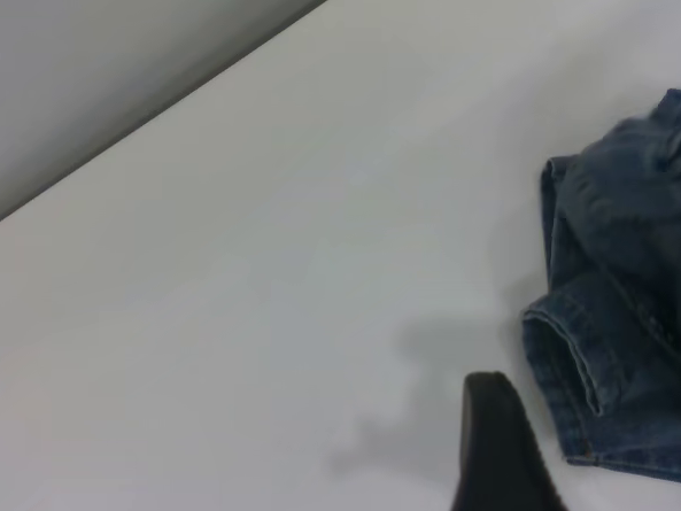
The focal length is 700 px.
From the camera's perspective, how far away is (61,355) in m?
0.456

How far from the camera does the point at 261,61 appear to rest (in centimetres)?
47.8

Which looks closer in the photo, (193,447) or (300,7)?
(193,447)

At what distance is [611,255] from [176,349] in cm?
25.5

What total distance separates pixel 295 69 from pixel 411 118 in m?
0.092

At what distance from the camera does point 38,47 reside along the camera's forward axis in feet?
1.605

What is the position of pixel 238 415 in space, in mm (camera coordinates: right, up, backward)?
(-59, -92, -405)

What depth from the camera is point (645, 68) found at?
0.389 metres

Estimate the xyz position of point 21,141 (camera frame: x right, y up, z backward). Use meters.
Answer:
(-0.245, 0.088, -0.553)

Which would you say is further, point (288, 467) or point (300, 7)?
point (300, 7)

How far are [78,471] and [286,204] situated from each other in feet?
0.665

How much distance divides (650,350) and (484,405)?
0.236 meters

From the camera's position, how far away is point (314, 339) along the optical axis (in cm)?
40.4

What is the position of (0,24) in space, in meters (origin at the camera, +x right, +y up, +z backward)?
(-0.217, 0.148, -0.460)

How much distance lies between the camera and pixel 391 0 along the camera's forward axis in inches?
18.08

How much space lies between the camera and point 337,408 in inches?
15.25

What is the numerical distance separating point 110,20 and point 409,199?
25.7cm

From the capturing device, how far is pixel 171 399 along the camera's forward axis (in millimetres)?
422

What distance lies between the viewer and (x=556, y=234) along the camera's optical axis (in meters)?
0.360

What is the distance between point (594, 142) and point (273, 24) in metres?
0.310
